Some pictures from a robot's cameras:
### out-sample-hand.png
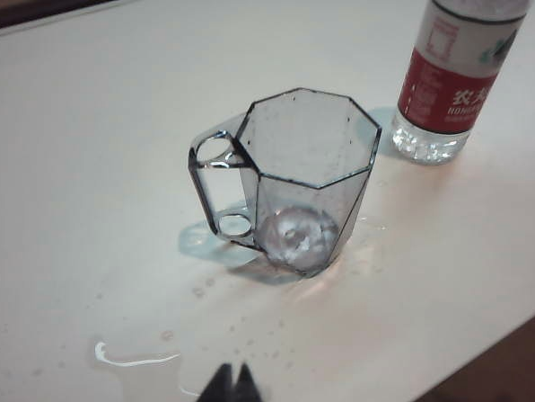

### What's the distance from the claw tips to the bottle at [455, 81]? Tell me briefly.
Approximately 27.5 centimeters.

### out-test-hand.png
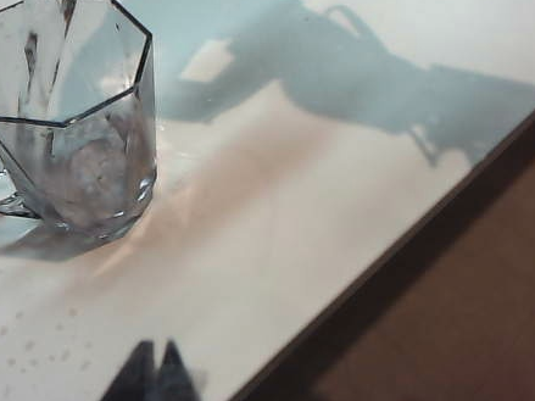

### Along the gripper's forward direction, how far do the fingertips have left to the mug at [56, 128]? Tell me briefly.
Still 12.6 centimeters.

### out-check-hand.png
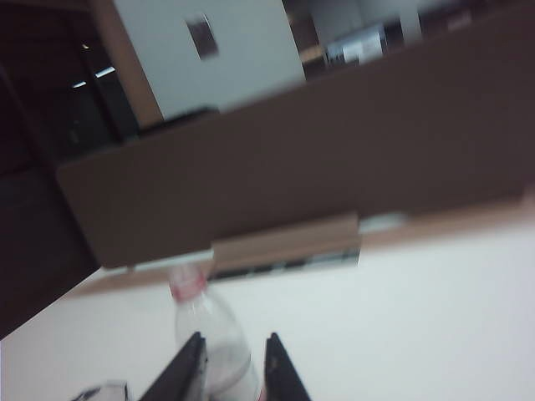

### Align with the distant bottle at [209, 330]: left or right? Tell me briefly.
It's left for the distant bottle at [209, 330].

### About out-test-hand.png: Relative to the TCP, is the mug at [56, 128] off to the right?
No

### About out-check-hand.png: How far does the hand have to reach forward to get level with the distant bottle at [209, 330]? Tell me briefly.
About 17.0 centimeters, forward only.

